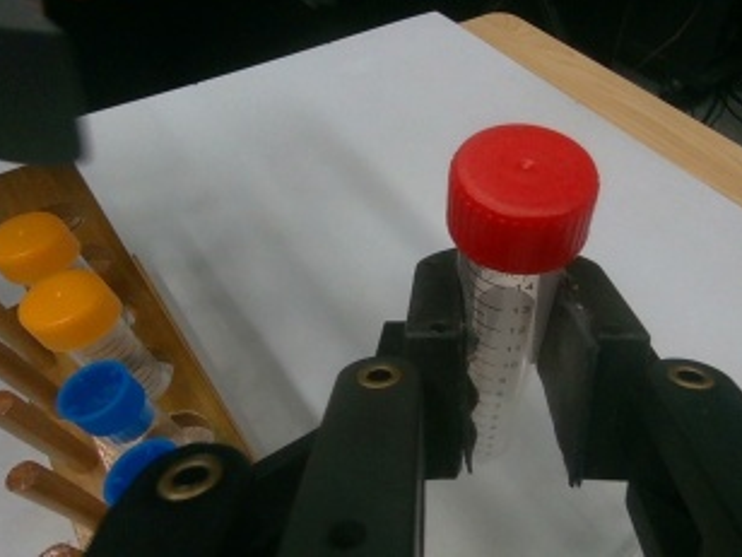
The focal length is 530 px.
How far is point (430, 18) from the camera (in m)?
0.529
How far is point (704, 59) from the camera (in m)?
1.449
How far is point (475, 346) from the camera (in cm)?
9.2
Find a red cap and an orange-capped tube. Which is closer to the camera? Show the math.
Red cap: at (533, 239), depth: about 6.8 cm
Orange-capped tube: at (71, 309), depth: about 13.6 cm
Depths: 6.8 < 13.6
Closer: red cap
